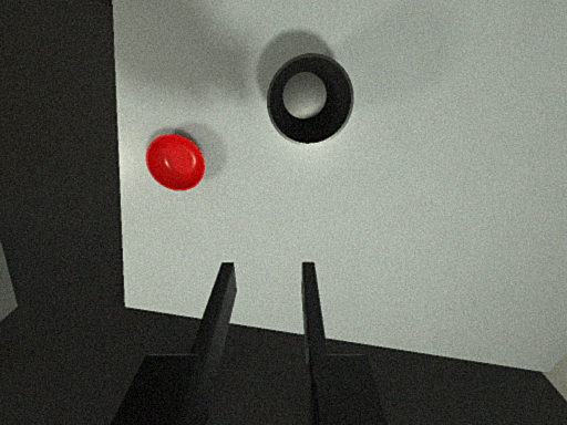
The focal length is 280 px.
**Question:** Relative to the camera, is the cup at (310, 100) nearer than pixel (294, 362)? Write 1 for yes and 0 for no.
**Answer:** 1

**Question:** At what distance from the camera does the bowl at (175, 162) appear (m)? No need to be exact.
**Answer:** 0.43 m

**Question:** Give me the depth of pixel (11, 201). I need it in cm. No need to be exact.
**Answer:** 128 cm

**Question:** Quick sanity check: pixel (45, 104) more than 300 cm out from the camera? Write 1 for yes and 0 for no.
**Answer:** 0

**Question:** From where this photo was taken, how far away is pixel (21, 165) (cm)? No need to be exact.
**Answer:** 120 cm

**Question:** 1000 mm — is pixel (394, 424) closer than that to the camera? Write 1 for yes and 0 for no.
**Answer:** 0

